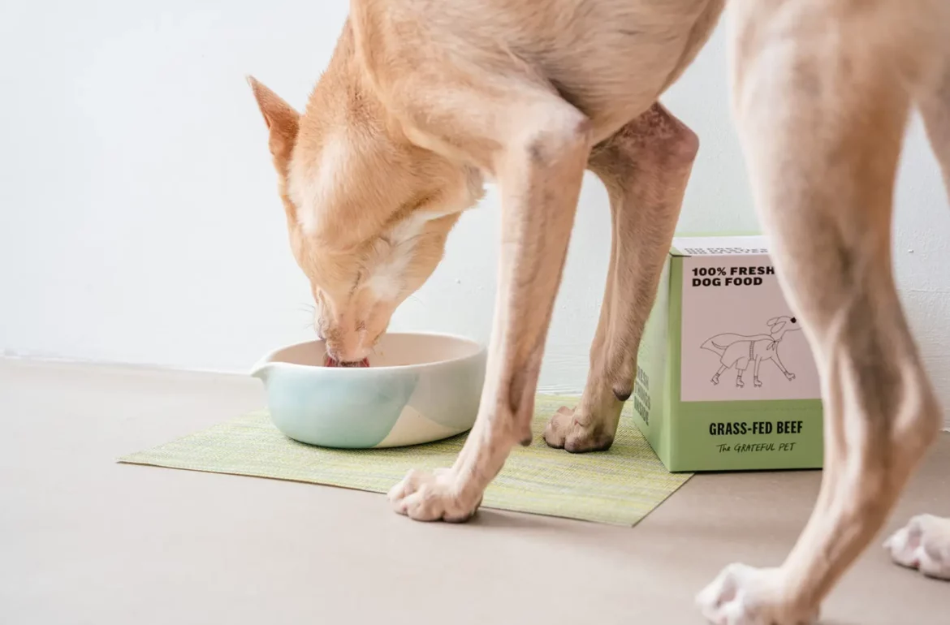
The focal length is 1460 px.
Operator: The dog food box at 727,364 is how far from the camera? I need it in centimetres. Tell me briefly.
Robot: 106.8 centimeters, roughly.
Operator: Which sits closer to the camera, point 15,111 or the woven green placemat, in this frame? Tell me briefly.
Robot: The woven green placemat is in front.
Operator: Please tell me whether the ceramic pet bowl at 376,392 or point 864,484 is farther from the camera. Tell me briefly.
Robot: The ceramic pet bowl at 376,392.
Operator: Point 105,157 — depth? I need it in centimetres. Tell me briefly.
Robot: About 146.7 centimeters.
